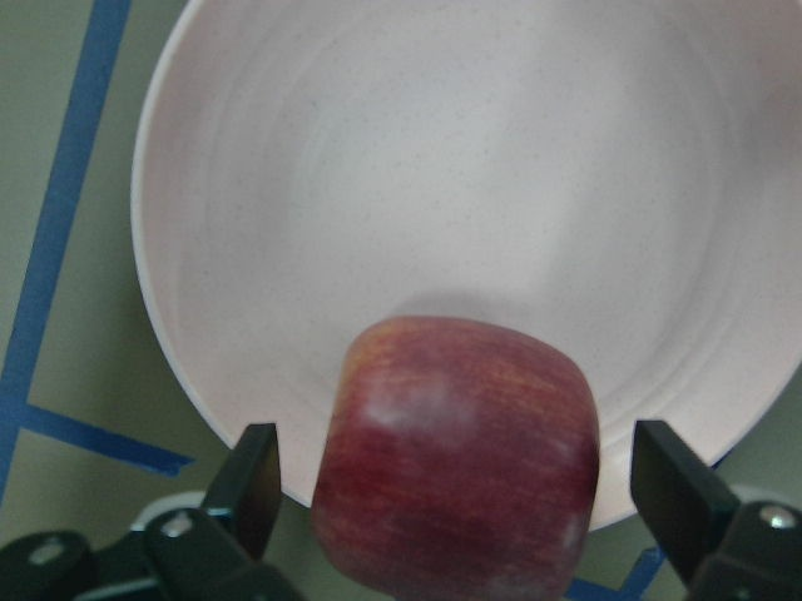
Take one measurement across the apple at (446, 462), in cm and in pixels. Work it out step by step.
Actual size: about 6.4 cm
Edge pixels: (327, 438), (595, 492)
Size in the image = sqrt((595 - 327)^2 + (492 - 438)^2) = 273 px
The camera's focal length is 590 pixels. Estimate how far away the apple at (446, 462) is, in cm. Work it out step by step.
Distance from the camera = focal length * actual size / size in the image = 590 * 6.4 / 273 = 13.8 cm
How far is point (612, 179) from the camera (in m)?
0.180
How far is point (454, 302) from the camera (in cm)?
18.8
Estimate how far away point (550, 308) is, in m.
0.190
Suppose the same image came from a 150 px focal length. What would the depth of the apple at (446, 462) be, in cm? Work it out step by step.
Distance from the camera = focal length * actual size / size in the image = 150 * 6.4 / 273 = 3.5 cm
